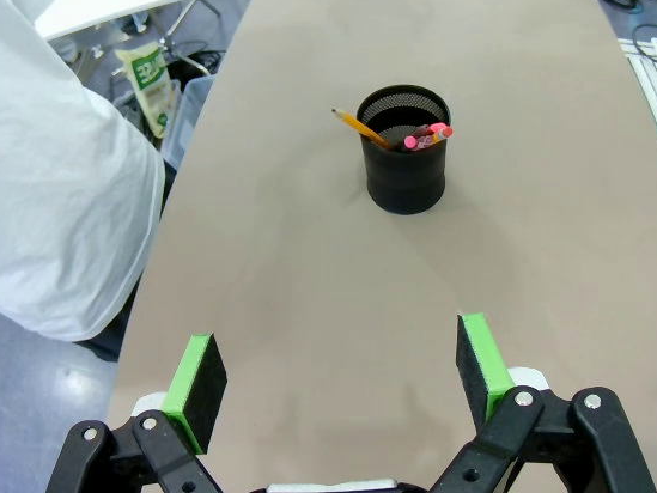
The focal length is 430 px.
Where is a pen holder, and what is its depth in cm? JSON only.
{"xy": [406, 181], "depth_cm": 38.7}
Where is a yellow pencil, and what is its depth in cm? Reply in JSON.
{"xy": [373, 139], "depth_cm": 35.9}
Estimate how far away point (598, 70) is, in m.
0.49
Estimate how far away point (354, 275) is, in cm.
41.0
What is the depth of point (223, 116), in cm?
55.1
